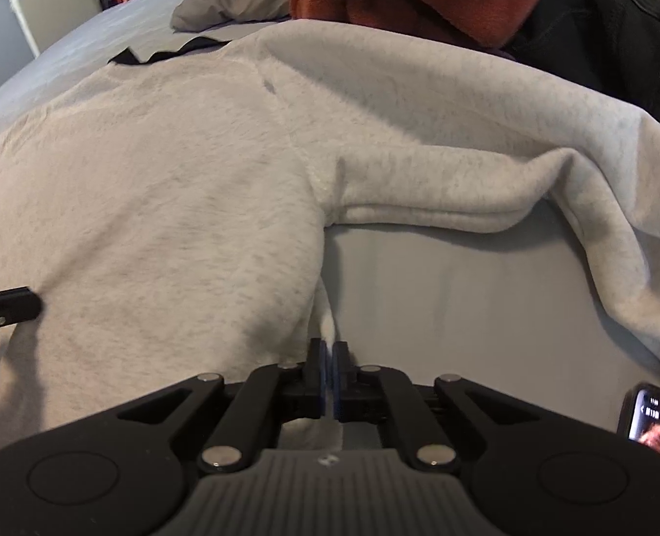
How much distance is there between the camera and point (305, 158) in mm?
219

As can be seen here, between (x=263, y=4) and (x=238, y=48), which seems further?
(x=263, y=4)

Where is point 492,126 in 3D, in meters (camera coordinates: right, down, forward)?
(0.097, -0.085, 0.188)

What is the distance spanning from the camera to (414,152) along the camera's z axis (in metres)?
0.195

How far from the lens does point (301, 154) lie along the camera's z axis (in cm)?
22.4

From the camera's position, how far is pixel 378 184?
0.652ft

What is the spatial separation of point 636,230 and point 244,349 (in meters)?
0.209

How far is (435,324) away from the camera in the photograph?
17.7 centimetres

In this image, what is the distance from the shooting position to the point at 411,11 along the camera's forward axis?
219mm

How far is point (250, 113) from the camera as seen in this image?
0.281 meters

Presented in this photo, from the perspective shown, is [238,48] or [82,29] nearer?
[238,48]

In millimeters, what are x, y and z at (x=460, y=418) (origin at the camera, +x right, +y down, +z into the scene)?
(29, 33, 71)

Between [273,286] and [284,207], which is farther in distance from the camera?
[284,207]

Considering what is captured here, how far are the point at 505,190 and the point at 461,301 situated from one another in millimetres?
66

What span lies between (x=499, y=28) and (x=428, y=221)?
156mm

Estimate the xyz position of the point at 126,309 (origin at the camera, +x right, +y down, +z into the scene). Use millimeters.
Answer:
(-118, 24, 185)

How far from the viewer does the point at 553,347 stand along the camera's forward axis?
0.162m

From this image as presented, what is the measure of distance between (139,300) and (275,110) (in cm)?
18.5

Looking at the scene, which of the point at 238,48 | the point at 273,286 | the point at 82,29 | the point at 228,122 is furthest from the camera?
the point at 82,29

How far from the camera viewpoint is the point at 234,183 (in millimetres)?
232

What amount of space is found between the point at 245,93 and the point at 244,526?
0.337 m

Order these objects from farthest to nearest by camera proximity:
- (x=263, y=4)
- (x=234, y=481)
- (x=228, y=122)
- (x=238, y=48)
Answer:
(x=263, y=4) > (x=238, y=48) > (x=228, y=122) > (x=234, y=481)

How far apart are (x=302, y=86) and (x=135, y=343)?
9.31 inches
